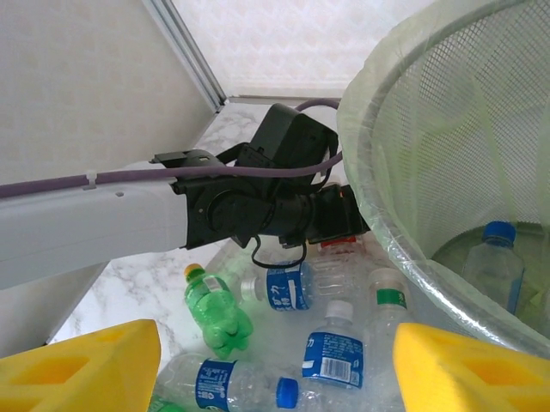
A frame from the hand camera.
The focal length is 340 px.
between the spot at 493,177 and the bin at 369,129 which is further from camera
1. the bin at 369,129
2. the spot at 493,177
2. the spot at 493,177
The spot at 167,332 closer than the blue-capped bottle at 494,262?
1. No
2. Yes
1. No
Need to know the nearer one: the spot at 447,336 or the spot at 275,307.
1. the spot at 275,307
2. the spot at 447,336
2. the spot at 447,336
